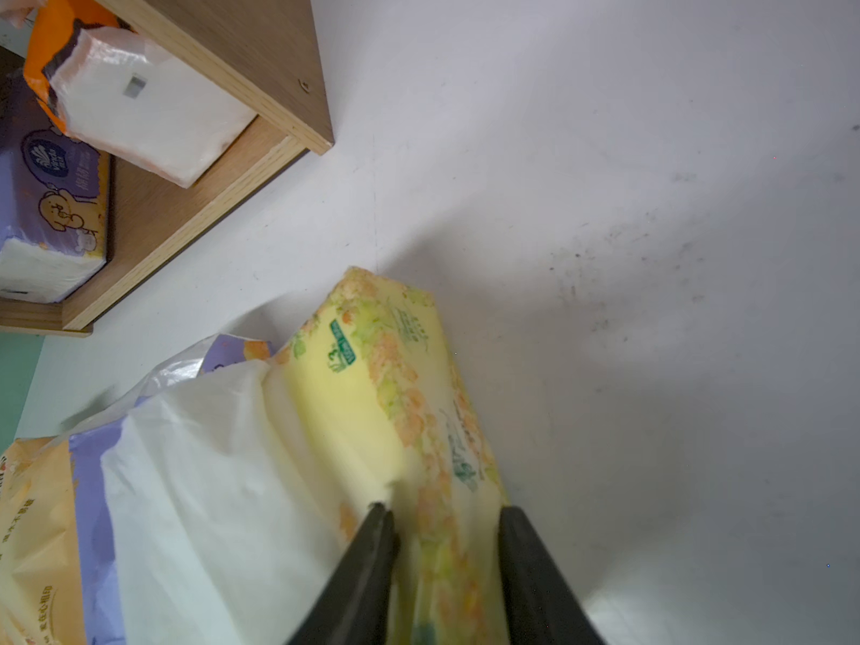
Operator: Suppose someone at the camera is told the yellow tissue pack @ [368, 372] is leftward of the purple pack @ [28, 186]. Were they told the truth?
Robot: no
Operator: Sorting objects by depth in ascending order, with depth measured from the camera, which comes first, the purple pack @ [28, 186] or the yellow tissue pack @ [368, 372]?
Robot: the yellow tissue pack
Operator: To line the purple pack @ [28, 186] up horizontally with the yellow tissue pack @ [368, 372] in the image, which way should it not slide, left or right?
Robot: left
Operator: Which of the purple pack @ [28, 186] or the yellow tissue pack @ [368, 372] could the wrist camera touch with a longer straight move?
Robot: the purple pack
